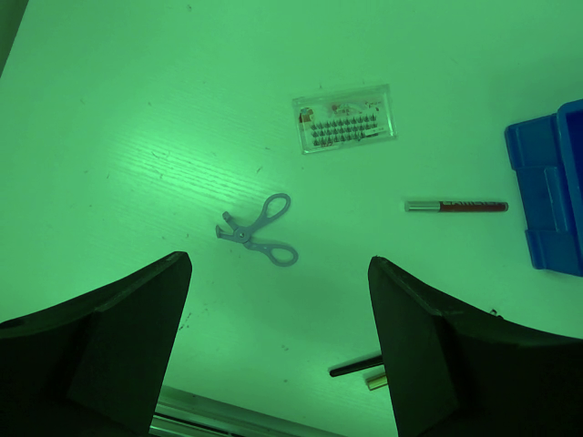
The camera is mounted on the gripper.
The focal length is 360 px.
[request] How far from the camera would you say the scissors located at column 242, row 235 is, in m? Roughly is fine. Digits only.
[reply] 0.41
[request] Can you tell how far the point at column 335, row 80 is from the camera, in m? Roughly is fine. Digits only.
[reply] 0.42
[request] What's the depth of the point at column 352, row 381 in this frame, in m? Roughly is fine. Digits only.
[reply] 0.44
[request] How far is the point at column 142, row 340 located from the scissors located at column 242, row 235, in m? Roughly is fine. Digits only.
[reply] 0.31
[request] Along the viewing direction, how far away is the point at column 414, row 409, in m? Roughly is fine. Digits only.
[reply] 0.09
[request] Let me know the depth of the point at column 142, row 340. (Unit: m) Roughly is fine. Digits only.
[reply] 0.10
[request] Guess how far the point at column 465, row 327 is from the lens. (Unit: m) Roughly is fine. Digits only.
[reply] 0.07
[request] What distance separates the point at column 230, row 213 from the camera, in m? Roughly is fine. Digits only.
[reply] 0.41
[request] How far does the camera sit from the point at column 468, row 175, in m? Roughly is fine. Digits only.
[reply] 0.44
